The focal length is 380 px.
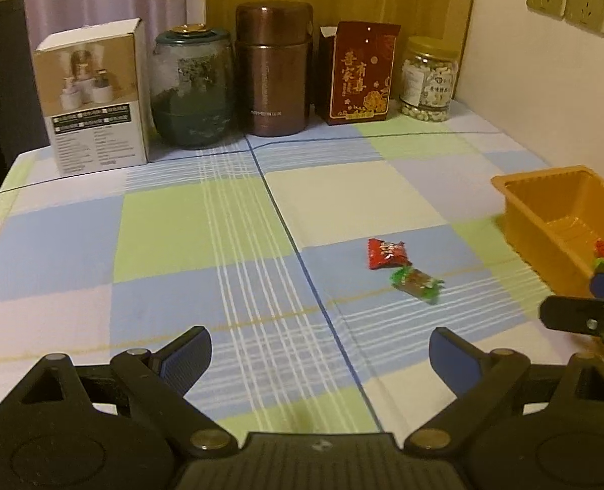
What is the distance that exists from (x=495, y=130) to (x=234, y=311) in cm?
57.8

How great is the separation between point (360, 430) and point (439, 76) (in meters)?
0.55

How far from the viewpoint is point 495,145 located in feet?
1.84

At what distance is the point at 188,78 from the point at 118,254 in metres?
0.25

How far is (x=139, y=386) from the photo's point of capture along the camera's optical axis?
7.7cm

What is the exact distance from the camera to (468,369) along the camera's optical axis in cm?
10.2

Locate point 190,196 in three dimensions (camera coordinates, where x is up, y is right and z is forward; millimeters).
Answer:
(55, -128, 418)

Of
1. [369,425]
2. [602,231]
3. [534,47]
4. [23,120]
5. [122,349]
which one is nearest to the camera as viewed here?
[369,425]

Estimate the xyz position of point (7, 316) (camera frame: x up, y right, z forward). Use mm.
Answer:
(-67, -277, 268)

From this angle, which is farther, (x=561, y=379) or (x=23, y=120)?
(x=23, y=120)

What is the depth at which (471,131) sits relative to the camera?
1.946ft

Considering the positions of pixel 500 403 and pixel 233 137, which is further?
pixel 233 137

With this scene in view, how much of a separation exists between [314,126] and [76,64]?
0.36 metres

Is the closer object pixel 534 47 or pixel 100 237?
pixel 100 237

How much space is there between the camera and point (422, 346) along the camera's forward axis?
277 millimetres

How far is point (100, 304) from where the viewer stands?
29.2 centimetres

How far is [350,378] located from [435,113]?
0.51 metres

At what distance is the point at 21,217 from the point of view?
37.5cm

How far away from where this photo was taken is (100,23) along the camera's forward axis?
103.8cm

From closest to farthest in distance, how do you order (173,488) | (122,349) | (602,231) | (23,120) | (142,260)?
(173,488)
(122,349)
(142,260)
(602,231)
(23,120)

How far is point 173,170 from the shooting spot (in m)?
0.46

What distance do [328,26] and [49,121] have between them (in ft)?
1.39

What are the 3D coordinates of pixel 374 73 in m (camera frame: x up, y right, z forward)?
(0.264, 0.109, 0.529)
